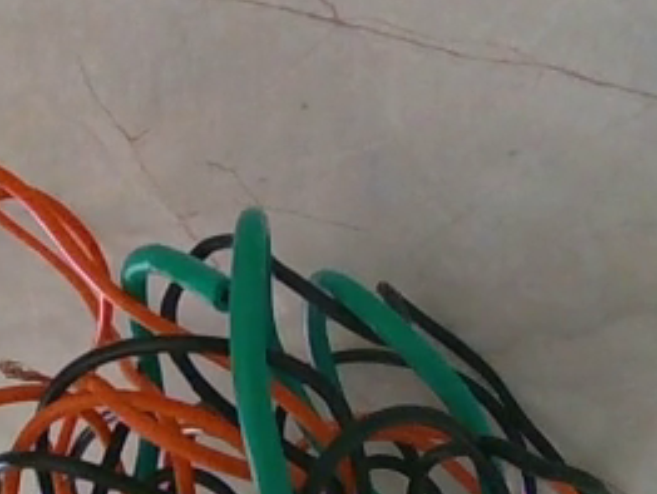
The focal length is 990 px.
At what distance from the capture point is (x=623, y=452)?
0.13 metres

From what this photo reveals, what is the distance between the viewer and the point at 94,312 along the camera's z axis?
160mm

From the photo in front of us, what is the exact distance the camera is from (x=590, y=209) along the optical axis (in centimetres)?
12.3

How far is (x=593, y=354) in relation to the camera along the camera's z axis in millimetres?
127

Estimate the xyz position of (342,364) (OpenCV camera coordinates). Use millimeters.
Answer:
(2, 17, 142)

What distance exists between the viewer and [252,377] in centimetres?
9.4

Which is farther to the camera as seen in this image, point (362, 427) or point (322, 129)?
point (322, 129)

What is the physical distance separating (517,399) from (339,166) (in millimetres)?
39

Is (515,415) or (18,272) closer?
(515,415)

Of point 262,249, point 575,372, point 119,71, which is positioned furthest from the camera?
point 119,71

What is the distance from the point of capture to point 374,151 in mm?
134

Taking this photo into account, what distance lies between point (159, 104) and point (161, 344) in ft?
0.16

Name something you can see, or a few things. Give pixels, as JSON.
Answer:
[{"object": "cables", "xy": [231, 412]}]

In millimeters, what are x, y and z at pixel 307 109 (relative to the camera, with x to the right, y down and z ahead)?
(-3, -19, 137)

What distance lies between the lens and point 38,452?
11.8cm

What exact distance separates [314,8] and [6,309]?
7.9cm

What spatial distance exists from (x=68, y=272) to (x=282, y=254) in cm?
4.0

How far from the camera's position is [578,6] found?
4.67 inches
